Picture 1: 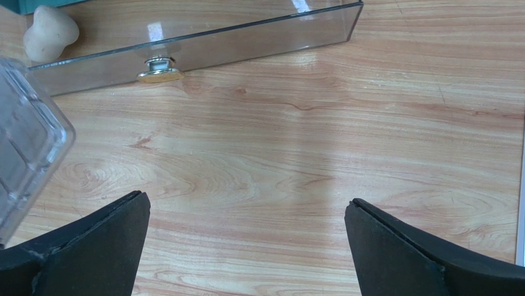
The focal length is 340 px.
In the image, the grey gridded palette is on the left.
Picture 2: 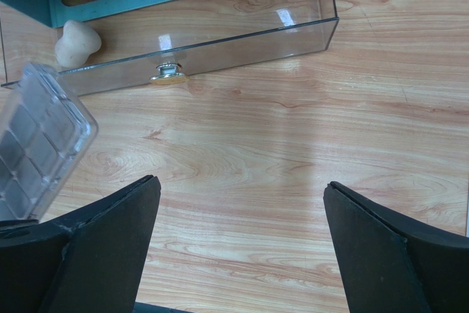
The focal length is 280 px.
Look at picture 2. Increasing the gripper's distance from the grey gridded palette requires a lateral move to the right.
